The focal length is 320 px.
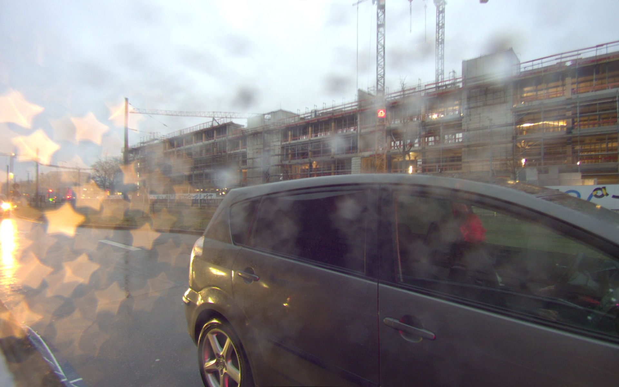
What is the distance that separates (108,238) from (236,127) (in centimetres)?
7142

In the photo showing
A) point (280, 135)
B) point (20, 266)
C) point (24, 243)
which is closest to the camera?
point (20, 266)

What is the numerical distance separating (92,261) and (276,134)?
60.9m

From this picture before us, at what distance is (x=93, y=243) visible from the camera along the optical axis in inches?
411

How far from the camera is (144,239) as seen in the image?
35.5 ft

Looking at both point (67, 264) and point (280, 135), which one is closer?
point (67, 264)

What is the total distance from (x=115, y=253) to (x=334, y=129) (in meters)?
51.2

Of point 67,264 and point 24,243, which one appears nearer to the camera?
point 67,264

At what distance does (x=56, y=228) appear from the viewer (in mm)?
15708

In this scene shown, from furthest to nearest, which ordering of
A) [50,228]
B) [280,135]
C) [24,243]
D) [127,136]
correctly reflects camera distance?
[280,135] > [127,136] > [50,228] > [24,243]

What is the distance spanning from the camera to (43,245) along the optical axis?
10.1 metres

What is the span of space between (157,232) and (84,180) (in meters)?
31.5

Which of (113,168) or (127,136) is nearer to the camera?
(127,136)

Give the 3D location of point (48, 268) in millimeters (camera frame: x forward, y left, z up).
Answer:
(6798, 5414, -1564)

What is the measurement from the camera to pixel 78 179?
1463 inches

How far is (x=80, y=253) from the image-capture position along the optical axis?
28.3ft

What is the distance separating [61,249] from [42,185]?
53.6 m

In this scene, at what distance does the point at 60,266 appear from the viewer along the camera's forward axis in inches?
271

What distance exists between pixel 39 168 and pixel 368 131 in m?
55.3

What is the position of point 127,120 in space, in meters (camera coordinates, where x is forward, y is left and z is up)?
(27.23, 15.03, 5.94)

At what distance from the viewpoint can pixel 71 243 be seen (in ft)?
34.5

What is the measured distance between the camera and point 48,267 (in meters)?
6.79

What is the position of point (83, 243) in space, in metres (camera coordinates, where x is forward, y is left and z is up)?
(10.36, 7.12, -1.59)
